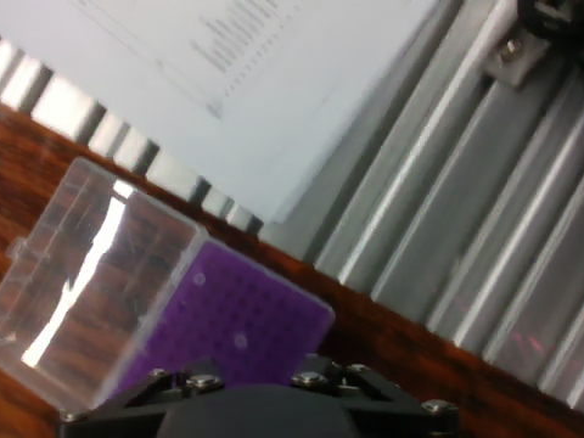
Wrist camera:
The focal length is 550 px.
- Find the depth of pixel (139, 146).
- 335 mm
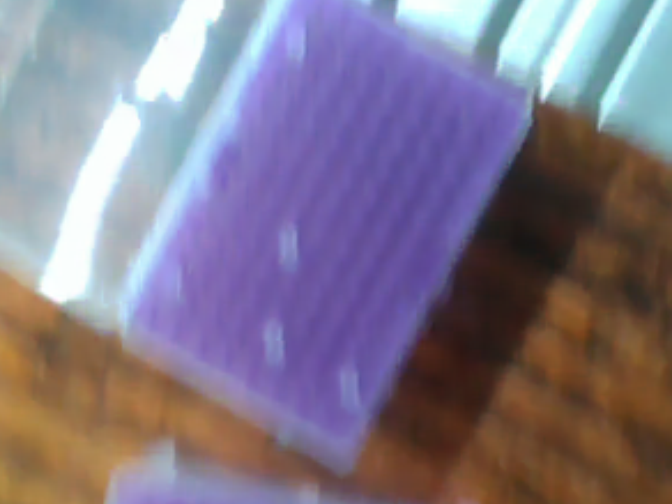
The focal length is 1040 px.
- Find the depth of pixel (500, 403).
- 363 mm
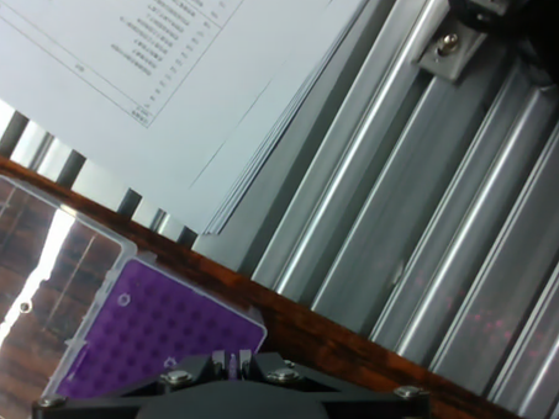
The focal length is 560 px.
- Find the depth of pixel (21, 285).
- 318 mm
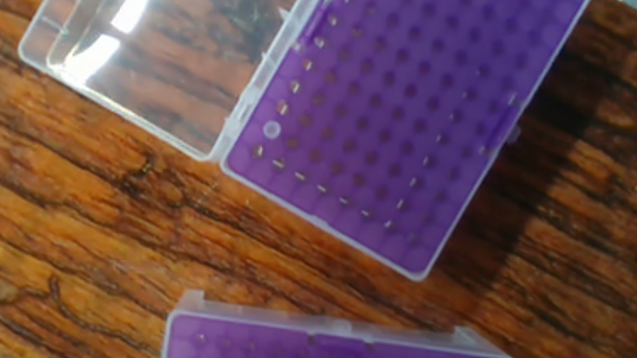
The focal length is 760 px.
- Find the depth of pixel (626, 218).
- 323 mm
